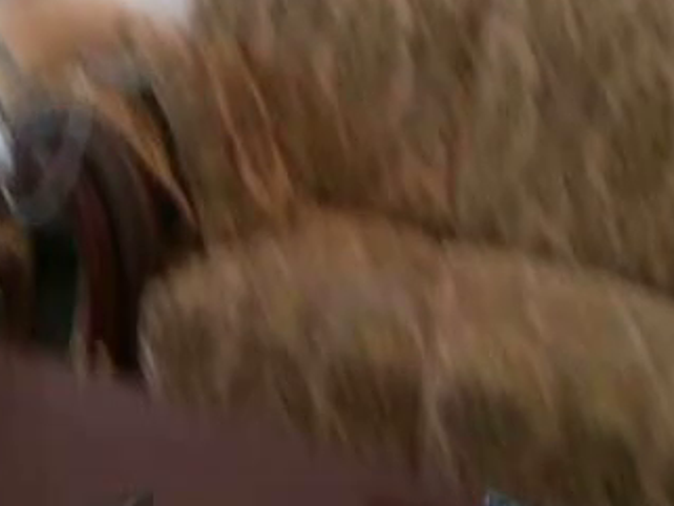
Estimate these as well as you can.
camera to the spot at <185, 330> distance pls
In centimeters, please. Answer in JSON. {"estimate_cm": 126.1}
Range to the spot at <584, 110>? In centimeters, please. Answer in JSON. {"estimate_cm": 168.9}
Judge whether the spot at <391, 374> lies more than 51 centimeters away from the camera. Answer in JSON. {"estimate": true}
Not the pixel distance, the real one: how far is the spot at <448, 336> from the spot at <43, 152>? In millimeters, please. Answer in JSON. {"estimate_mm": 820}
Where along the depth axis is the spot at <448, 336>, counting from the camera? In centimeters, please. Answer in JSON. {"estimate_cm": 129.0}
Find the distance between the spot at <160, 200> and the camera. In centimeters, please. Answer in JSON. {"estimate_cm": 132.7}
